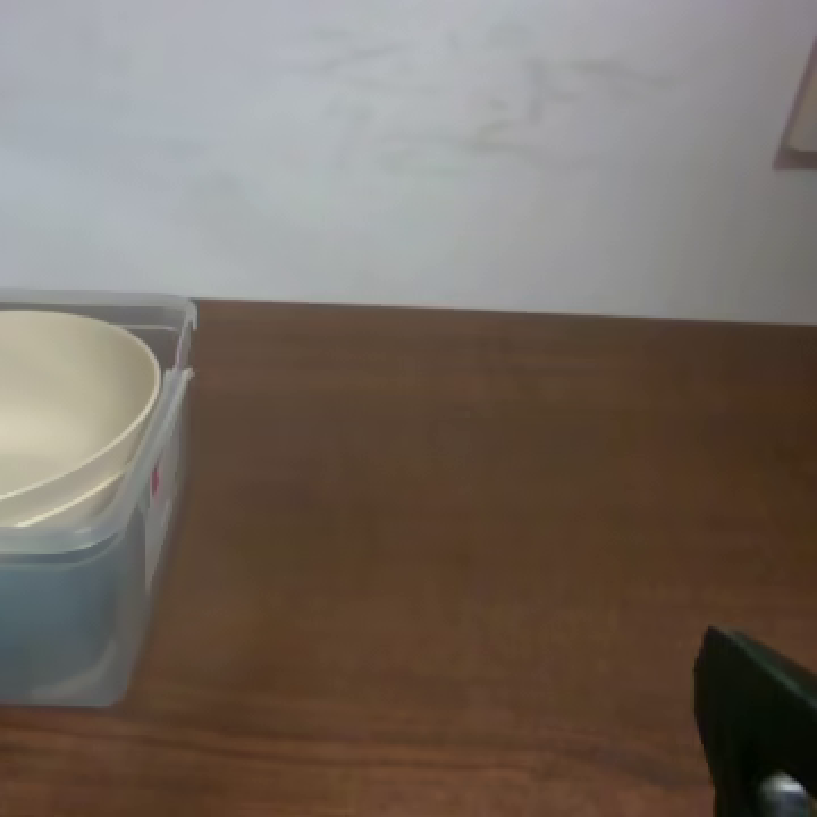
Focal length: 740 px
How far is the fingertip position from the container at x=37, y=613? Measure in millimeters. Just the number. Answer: 177
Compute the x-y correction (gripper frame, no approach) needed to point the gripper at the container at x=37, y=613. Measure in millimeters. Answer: left 89 and down 93
